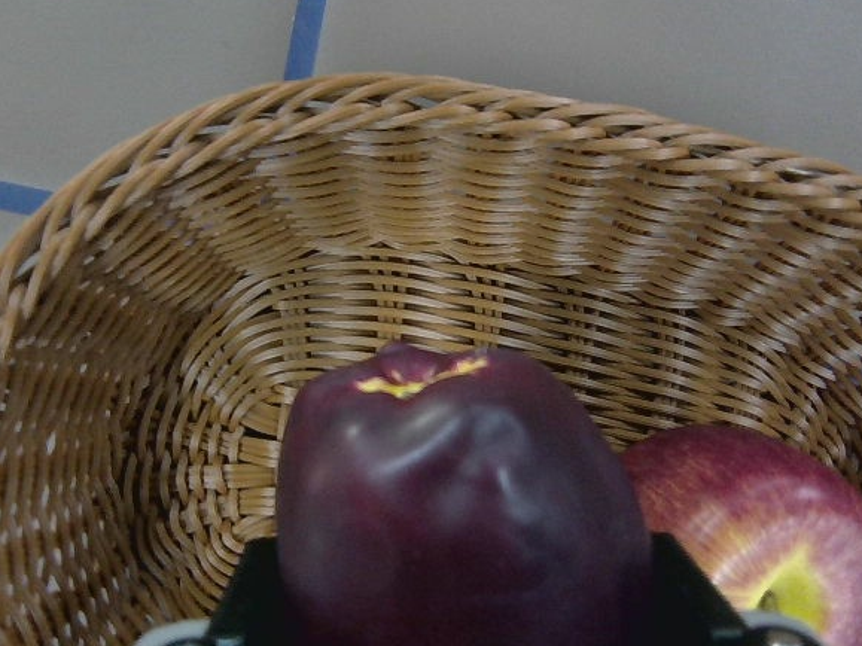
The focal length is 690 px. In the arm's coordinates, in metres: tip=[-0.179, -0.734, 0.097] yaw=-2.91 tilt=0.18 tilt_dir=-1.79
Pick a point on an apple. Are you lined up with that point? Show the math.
Apple: pixel (776, 527)
Spot straight below the gripper: (457, 561)
Gap right in the image ≈ 0.085 m
Gap up in the image ≈ 0.002 m
Image right, in the arm's axes = (cos(yaw), sin(yaw)) = (cos(-2.91), sin(-2.91)) = (-0.973, -0.230)
Image up, in the arm's axes = (-sin(yaw), cos(yaw)) = (0.230, -0.973)
Move = gap right × image right + gap up × image up = 0.085 × (-0.973, -0.230) + 0.002 × (0.230, -0.973) = (-0.082, -0.021) m
New position = tip + move = (-0.179, -0.734) + (-0.082, -0.021) = (-0.261, -0.755) m
Distance to move = √((-0.082)² + (-0.021)²) = 0.085 m
Lined up (within 0.02 m)? 0.085 ≥ 0.02, so no
